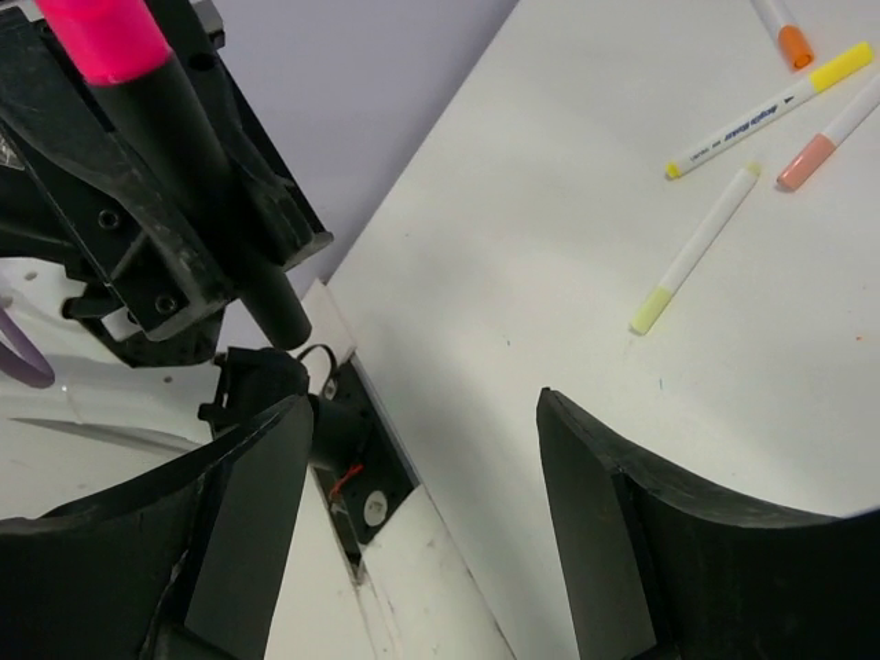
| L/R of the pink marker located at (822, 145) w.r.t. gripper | right |
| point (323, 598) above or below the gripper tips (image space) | below |
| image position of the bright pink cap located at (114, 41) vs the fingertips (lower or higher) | higher |
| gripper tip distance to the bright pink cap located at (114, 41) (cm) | 10 |
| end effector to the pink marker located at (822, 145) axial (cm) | 19 |
